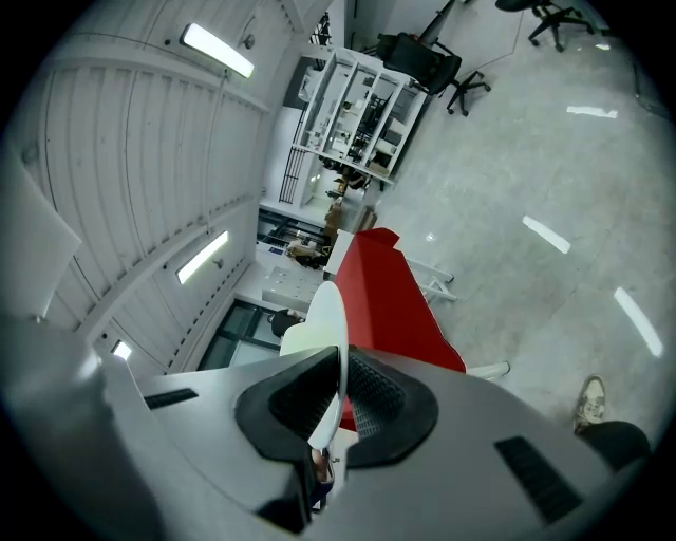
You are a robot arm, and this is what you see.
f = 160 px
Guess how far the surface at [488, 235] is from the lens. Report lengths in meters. 0.81
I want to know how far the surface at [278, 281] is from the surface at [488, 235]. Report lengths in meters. 3.83
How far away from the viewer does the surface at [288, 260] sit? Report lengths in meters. 4.95
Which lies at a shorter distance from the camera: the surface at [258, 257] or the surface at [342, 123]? surface at [342, 123]
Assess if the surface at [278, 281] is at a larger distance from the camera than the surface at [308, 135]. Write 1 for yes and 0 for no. 1
